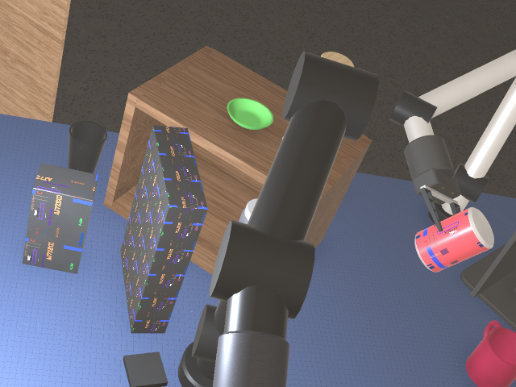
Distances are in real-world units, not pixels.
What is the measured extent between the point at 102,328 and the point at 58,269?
132 millimetres

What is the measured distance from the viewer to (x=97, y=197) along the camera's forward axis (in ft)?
4.545

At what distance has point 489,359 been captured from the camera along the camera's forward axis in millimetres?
1285

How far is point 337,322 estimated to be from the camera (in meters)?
1.331

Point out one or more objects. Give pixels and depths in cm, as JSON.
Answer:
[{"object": "bowl", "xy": [250, 114], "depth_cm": 127.1}, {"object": "can", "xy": [454, 239], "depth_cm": 122.2}]

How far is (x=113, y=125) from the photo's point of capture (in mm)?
2693

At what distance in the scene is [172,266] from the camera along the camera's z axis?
109.5cm

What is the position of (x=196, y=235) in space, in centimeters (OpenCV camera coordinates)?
(-8.6, 5.8, 106.0)

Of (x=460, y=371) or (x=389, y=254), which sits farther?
(x=389, y=254)

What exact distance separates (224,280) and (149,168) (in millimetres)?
455

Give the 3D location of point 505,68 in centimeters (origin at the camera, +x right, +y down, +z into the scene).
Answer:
(46.5, -23.6, 142.7)

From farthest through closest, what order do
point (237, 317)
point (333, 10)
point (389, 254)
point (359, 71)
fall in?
point (333, 10) > point (389, 254) > point (359, 71) > point (237, 317)

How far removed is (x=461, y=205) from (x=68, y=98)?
1.630m

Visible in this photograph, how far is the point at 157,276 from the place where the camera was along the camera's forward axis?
1.104 metres

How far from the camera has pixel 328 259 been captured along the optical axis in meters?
1.447

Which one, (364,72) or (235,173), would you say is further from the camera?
(235,173)

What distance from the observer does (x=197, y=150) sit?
5.026ft

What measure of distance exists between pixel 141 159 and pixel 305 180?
2.156 feet
